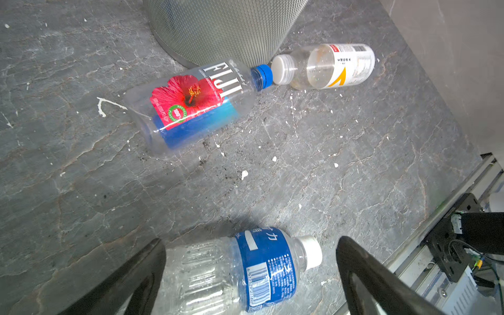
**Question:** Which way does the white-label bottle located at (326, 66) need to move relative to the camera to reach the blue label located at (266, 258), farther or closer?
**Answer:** closer

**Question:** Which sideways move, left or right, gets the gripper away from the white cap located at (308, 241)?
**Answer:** left

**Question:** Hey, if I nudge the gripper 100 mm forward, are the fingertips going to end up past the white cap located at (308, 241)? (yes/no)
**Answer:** yes

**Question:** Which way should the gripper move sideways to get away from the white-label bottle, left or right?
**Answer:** left

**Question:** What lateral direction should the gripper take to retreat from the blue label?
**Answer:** left

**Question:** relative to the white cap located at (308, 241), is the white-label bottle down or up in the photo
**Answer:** up

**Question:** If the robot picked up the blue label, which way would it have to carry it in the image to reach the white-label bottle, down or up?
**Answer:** up

